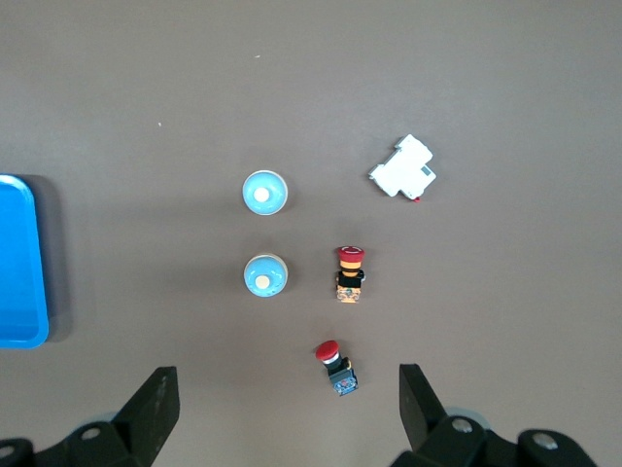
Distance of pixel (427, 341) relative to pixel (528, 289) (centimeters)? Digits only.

16.7

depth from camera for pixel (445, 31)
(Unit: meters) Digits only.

0.493

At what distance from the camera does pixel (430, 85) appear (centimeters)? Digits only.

50.7

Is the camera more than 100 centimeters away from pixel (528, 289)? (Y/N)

N.

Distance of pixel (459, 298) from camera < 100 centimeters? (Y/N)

Y.

